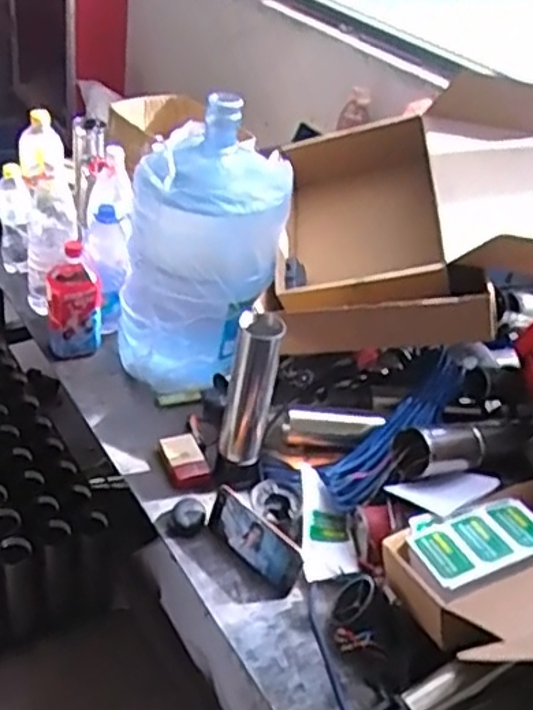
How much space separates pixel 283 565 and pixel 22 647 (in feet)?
2.59

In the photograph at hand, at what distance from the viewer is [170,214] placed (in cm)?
121.8

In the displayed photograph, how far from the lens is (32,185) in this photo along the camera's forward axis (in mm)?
1517

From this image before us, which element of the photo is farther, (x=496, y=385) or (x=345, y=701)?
(x=496, y=385)

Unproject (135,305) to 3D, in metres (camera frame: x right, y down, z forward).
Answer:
(-0.233, -0.088, 1.374)

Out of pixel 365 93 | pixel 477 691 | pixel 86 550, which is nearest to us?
pixel 477 691

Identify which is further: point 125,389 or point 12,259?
point 12,259

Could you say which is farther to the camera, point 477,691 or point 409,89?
point 409,89

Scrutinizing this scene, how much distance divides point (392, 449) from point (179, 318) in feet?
1.42

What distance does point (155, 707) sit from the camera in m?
1.54

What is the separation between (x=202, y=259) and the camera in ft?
4.21

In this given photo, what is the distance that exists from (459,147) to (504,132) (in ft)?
0.28

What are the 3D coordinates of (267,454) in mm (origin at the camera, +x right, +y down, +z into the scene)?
(0, 159, 1250)

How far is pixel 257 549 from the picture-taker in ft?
3.65

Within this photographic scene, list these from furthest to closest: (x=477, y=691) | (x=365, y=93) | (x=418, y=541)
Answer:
(x=365, y=93) > (x=418, y=541) > (x=477, y=691)

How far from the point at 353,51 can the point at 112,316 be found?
1.28m

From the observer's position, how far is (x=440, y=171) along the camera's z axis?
1.45 meters

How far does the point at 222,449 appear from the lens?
122.5cm

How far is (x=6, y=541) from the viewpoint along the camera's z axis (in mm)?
1488

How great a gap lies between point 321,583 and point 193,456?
28.8 cm

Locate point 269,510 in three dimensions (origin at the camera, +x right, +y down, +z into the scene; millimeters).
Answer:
(4, 227, 1144)

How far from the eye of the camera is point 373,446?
1219 millimetres

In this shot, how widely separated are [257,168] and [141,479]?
542mm
